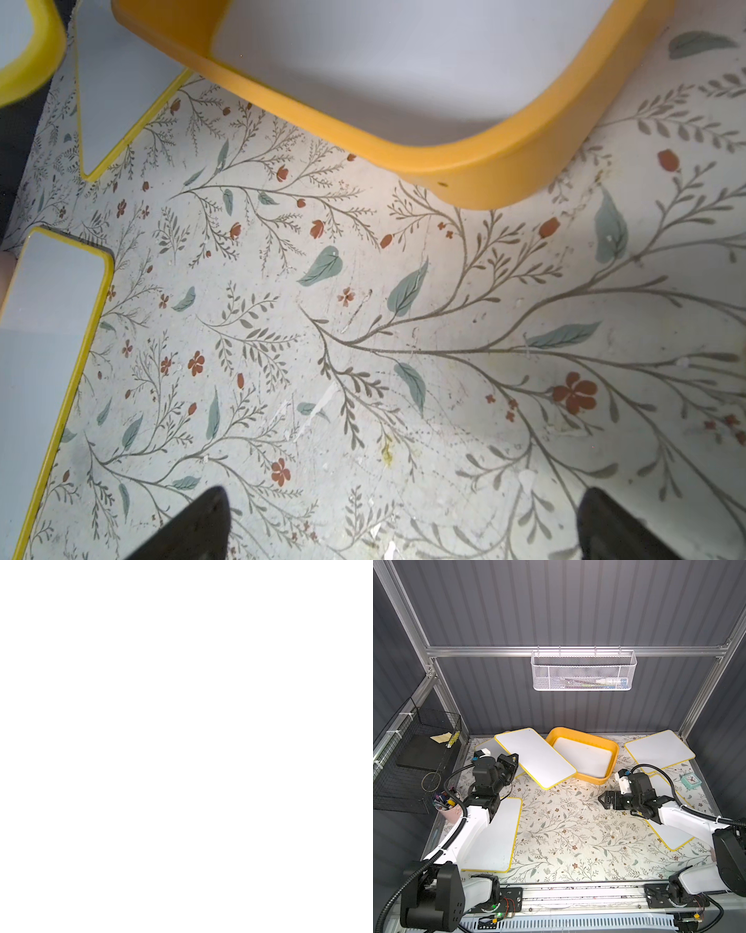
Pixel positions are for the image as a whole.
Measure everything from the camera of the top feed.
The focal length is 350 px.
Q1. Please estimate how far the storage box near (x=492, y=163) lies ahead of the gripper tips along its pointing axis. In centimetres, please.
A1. 4.9 centimetres forward.

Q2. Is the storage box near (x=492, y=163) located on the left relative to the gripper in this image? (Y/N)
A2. N

